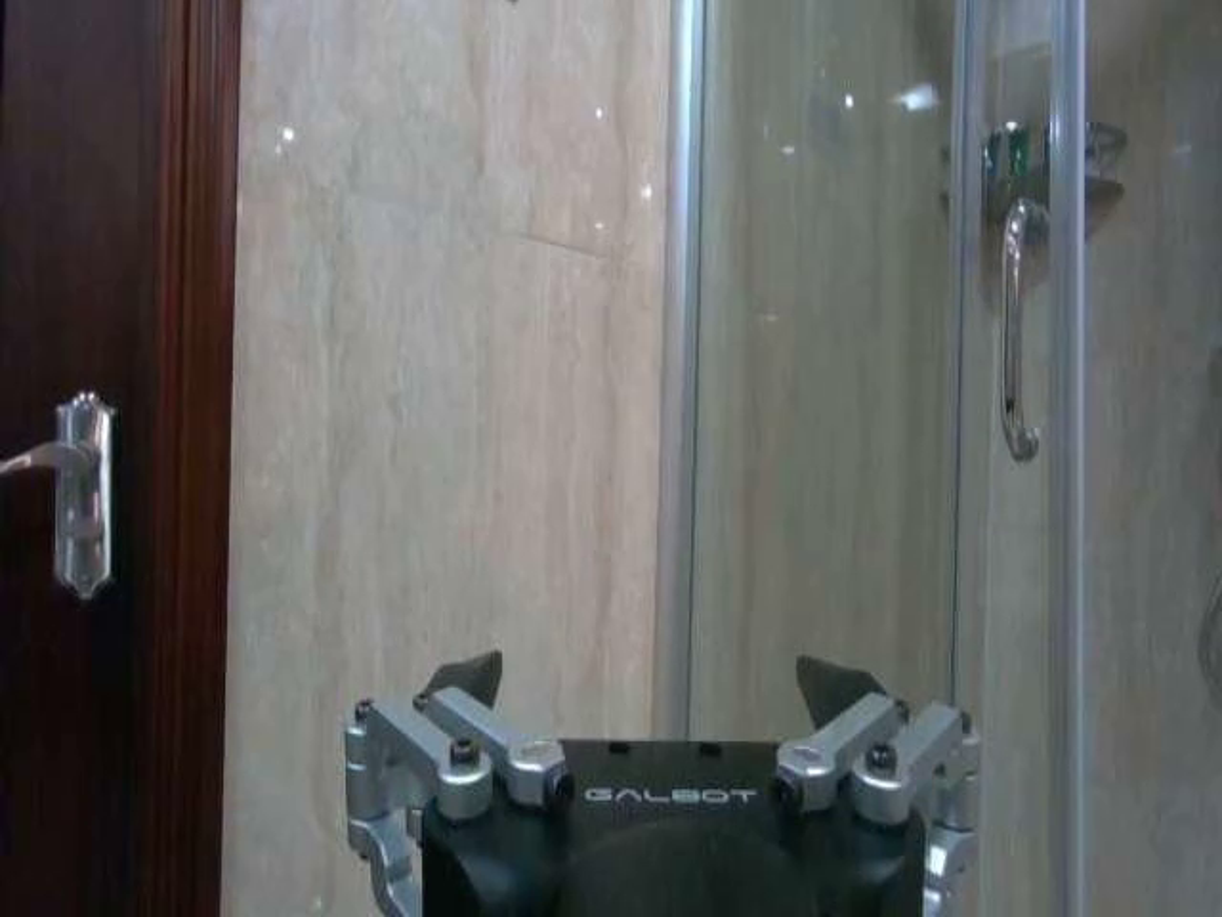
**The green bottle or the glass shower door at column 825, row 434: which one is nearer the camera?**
The green bottle is closest.

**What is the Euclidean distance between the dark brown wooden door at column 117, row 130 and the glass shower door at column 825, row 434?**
roughly 752 millimetres

